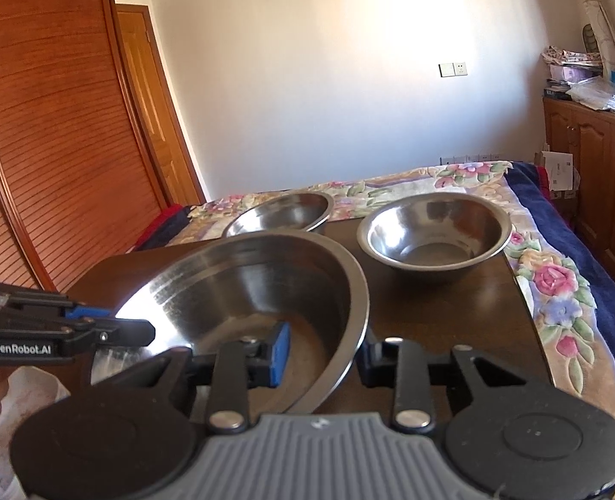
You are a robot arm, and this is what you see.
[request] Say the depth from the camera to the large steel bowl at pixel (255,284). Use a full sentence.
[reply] The large steel bowl at pixel (255,284) has a depth from the camera of 20 cm.
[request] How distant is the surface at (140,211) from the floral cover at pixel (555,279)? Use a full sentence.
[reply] The distance of the floral cover at pixel (555,279) from the surface at (140,211) is about 144 cm.
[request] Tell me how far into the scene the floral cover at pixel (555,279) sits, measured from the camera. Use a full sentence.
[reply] The depth at the floral cover at pixel (555,279) is 51 cm.
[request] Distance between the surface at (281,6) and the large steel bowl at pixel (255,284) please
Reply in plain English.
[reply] Straight-line distance, the surface at (281,6) to the large steel bowl at pixel (255,284): 209 cm.
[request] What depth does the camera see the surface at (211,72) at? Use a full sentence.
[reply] The camera sees the surface at (211,72) at a depth of 193 cm.
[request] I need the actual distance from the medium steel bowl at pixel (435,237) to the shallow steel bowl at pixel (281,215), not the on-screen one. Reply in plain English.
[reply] Straight-line distance, the medium steel bowl at pixel (435,237) to the shallow steel bowl at pixel (281,215): 18 cm.
